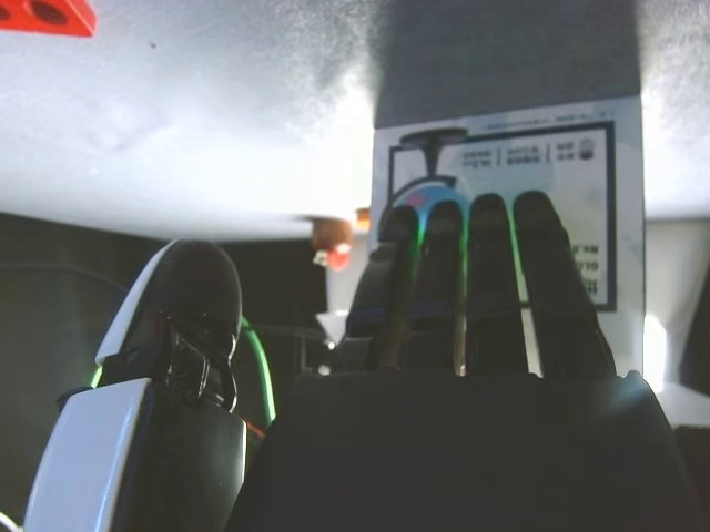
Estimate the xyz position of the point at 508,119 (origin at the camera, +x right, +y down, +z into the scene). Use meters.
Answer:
(0.066, -0.079, 0.180)

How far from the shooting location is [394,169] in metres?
0.200

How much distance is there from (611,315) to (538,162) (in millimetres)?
78

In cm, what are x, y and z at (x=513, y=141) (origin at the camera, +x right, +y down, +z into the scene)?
(6.8, -6.6, 17.8)

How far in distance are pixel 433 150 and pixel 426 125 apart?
15 millimetres

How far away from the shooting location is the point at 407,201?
194 mm

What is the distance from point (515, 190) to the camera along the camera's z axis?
174 mm

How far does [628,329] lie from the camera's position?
0.155 metres

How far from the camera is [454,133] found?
0.189m

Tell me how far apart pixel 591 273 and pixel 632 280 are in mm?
16

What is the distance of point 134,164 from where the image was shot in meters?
0.293

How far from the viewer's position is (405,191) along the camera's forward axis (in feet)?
0.643

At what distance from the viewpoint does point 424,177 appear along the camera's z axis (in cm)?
19.2

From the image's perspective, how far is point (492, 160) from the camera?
0.180 m

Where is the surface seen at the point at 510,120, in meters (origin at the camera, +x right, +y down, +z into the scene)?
(0.068, -0.078, 0.180)
